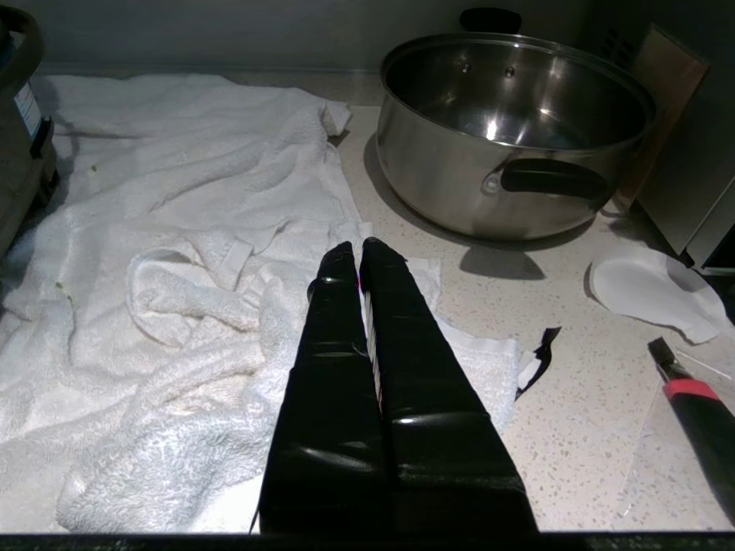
estimated depth of the spot at pixel [188, 128]	0.53 m.
estimated depth of the white towel at pixel [178, 305]	0.35 m.
estimated depth of the spot at pixel [681, 292]	0.43 m.
estimated depth of the spot at pixel [622, 392]	0.36 m.
